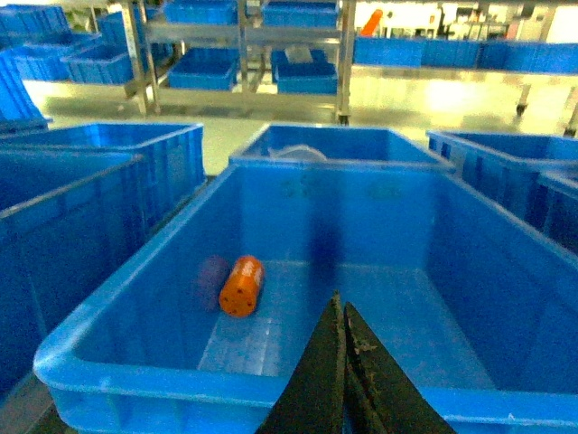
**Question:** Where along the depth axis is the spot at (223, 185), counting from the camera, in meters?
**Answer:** 0.443 m

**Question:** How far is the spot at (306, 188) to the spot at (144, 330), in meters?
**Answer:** 0.344 m

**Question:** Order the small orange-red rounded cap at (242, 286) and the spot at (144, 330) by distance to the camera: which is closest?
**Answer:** the spot at (144, 330)

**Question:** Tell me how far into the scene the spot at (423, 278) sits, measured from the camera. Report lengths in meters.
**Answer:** 0.547 m

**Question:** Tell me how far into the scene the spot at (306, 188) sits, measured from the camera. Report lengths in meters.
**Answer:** 0.536 m

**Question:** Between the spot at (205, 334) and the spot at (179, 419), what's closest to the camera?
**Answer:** the spot at (179, 419)

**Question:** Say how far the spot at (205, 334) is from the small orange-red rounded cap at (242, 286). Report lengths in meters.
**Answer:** 0.069 m

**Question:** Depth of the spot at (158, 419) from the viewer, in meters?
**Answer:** 0.154 m

